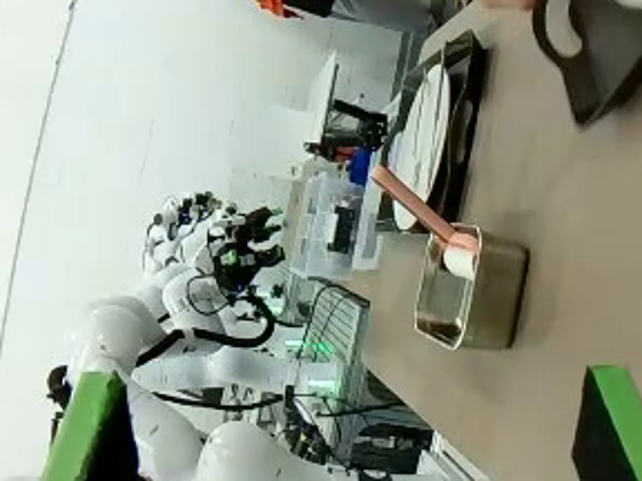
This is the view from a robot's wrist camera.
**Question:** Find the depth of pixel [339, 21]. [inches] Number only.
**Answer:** 215.5

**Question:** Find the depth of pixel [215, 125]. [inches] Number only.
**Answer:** 213.6

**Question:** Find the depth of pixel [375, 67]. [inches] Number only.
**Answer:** 218.4

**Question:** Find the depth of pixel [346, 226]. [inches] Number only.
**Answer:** 106.8

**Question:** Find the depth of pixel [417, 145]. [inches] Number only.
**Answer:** 48.8

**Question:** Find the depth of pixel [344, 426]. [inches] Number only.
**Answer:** 91.0

